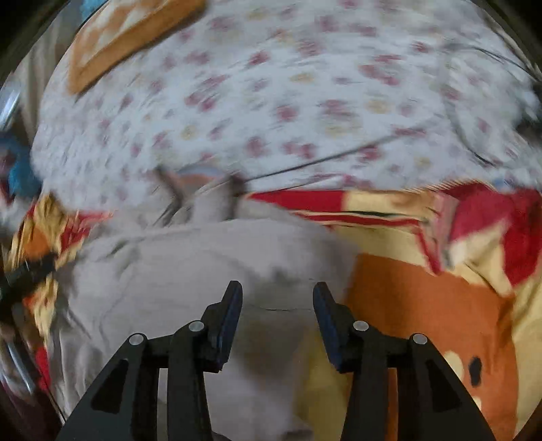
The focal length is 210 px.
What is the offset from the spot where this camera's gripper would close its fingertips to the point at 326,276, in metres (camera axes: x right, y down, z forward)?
(0.041, 0.000, 0.034)

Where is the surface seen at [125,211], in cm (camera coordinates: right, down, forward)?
(-25.7, -3.4, 29.0)

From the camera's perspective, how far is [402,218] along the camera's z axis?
21.9 cm

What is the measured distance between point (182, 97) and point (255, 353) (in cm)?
33.0

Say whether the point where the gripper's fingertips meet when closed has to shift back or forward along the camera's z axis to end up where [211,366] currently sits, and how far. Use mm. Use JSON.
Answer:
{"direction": "back", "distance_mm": 66}

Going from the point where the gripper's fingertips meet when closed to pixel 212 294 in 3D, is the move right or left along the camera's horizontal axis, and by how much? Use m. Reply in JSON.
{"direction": "left", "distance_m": 0.049}

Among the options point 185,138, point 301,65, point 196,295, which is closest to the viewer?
point 196,295

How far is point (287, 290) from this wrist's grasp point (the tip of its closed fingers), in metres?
0.024

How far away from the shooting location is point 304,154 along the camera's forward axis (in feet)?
0.799

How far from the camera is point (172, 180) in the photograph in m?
0.270

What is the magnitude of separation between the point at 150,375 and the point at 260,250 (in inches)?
5.09

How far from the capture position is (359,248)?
209mm

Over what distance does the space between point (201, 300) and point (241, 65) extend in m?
0.295

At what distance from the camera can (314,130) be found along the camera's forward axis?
230 mm

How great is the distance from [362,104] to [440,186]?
6.03 inches

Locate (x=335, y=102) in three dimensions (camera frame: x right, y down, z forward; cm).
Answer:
(7.5, -15.9, 21.4)

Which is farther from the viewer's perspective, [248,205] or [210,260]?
[248,205]

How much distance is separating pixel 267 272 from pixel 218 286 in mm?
40

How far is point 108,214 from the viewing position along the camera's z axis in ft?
1.141

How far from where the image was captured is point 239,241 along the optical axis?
7.10 inches

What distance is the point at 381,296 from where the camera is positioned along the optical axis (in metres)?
0.168

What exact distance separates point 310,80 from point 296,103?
4.0 centimetres

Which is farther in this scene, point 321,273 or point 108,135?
point 108,135

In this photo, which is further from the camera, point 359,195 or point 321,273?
point 359,195

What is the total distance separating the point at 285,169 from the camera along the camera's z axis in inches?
10.21

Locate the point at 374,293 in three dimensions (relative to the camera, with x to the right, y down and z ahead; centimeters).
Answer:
(9.2, 5.8, 17.1)

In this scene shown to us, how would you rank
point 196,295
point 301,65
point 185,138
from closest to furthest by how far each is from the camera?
point 196,295, point 301,65, point 185,138
